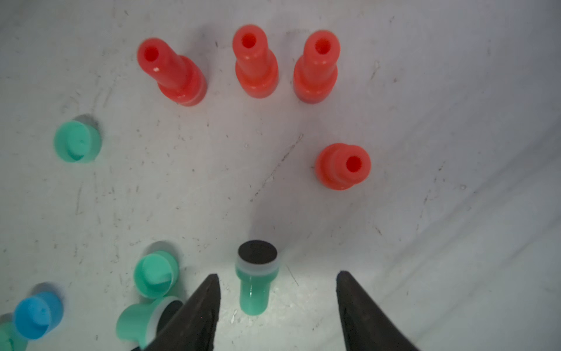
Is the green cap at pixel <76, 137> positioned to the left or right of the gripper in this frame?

Left, I think.

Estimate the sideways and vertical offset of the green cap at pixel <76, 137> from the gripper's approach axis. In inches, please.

You'd move 5.5in left and 1.8in up.

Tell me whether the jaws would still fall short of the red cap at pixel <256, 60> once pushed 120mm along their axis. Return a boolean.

False

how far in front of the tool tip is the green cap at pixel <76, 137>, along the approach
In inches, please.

2.7in or so.

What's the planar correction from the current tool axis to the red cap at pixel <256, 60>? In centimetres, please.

It's 1.2cm left and 9.0cm up in the gripper's frame.

